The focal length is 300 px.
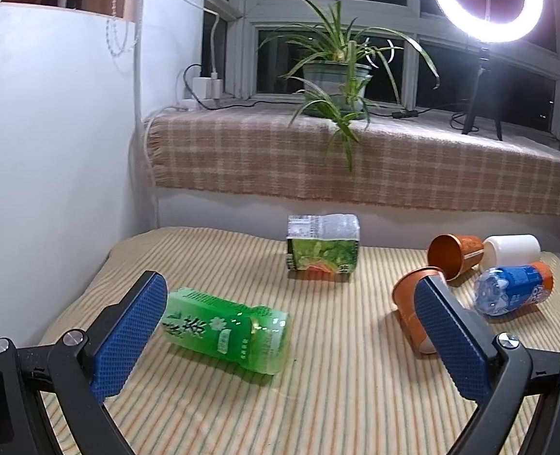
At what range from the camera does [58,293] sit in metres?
0.36

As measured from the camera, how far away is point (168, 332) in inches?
10.63

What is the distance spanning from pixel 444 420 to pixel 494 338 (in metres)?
0.23

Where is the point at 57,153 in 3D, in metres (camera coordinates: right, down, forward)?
(-0.324, -0.095, 0.335)

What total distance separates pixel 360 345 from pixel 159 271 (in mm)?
293

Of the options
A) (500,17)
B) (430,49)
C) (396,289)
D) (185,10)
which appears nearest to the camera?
(396,289)

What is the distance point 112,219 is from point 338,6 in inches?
23.64

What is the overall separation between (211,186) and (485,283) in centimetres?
48.2

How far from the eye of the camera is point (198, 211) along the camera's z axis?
575 millimetres

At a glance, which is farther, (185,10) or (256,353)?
(185,10)

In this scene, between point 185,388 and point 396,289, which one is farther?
point 396,289

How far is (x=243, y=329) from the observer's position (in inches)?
10.03

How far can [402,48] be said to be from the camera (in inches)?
39.64

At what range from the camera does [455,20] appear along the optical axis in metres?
0.44

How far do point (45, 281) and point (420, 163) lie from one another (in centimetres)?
63.1

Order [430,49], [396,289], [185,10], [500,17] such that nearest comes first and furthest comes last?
[396,289] < [500,17] < [185,10] < [430,49]

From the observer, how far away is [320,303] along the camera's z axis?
374 millimetres

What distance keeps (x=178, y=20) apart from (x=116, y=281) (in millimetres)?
583

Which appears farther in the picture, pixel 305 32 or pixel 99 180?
pixel 305 32

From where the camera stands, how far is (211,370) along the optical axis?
0.27 m

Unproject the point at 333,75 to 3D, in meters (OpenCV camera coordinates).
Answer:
(0.106, -0.299, 0.532)

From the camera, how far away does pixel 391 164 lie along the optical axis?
1.568ft

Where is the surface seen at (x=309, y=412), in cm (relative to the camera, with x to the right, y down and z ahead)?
(2.5, 17.0, 23.4)
